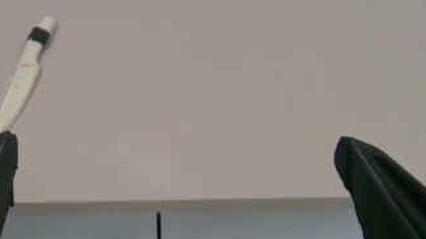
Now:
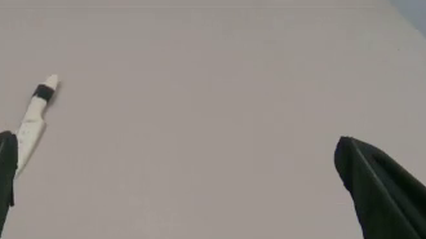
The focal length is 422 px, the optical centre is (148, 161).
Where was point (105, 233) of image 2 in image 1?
[106, 178]
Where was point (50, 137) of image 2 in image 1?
[48, 82]
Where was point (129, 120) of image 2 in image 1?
[130, 63]
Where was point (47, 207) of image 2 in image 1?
[46, 153]
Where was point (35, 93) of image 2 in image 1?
[30, 37]
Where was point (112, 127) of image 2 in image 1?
[112, 70]
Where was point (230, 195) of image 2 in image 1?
[235, 138]
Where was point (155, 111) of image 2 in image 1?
[156, 53]
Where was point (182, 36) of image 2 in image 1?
out of view
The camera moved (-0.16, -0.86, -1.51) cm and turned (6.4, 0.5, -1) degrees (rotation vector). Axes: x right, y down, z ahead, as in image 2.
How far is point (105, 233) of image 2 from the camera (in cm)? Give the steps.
Same point in image 1: (106, 178)
Lens distortion: small
Corrected for the turn = (106, 178) rotated by (-6.4, -0.5, 1) degrees = (101, 225)
Parallax in y = 225 - 233 = -8 px, too small to triangulate
Estimated depth: about 38.0 cm
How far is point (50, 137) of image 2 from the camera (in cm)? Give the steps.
Same point in image 1: (48, 82)
Lens distortion: small
Corrected for the turn = (48, 82) rotated by (-6.4, -0.5, 1) degrees = (47, 128)
Parallax in y = 128 - 137 = -9 px, too small to triangulate
Estimated depth: about 47.2 cm
